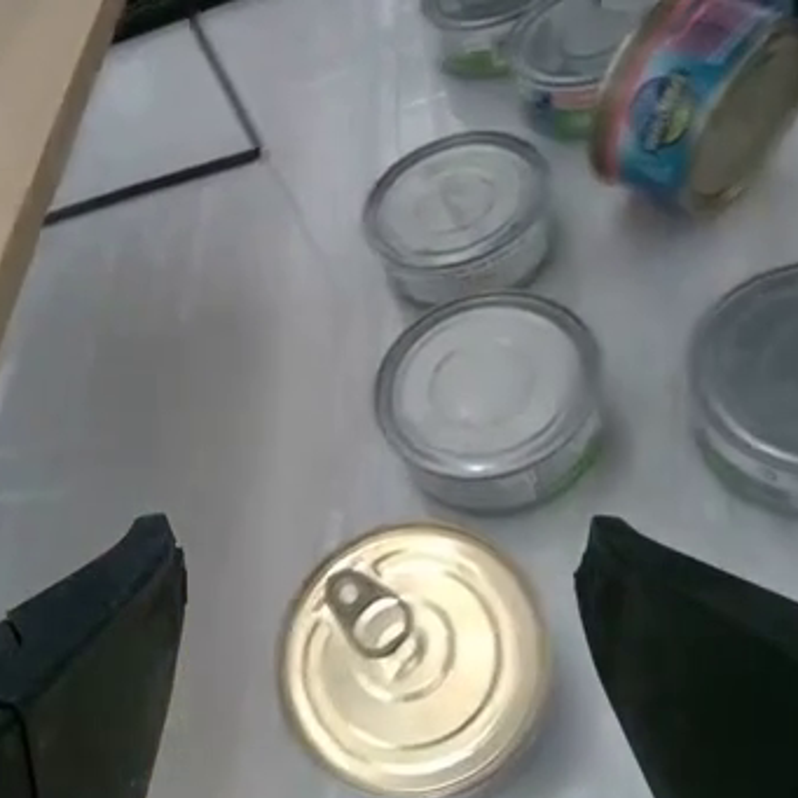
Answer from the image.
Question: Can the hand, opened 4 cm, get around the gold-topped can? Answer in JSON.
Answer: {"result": false}

